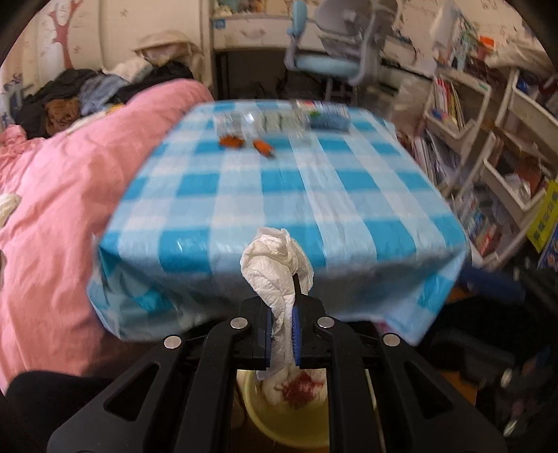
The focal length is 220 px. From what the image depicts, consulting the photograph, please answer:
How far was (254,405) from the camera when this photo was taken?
231mm

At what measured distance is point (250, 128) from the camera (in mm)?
317

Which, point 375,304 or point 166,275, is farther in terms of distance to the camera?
point 375,304

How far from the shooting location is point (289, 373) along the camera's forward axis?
1.391 ft

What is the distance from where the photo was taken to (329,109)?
373mm

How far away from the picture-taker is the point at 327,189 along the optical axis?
27.3 centimetres

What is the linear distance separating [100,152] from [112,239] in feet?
0.644

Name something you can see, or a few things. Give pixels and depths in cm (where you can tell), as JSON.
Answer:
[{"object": "bin", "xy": [289, 429]}, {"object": "crumpled white tissue", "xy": [276, 265], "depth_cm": 9.9}]

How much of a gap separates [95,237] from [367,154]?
439 mm

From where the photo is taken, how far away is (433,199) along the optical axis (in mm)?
271

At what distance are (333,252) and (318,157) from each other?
7.36 inches

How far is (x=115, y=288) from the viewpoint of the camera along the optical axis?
0.640 ft

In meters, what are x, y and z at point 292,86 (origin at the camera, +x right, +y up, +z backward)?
(0.109, 1.020, -1.322)

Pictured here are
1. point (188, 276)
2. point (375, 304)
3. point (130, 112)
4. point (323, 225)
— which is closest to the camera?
point (188, 276)

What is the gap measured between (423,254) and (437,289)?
8.5cm

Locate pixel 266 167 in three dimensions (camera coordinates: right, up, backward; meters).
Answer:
(-0.016, 0.086, -0.303)

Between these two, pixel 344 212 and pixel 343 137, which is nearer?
pixel 344 212

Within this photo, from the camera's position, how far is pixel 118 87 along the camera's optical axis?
53.7cm
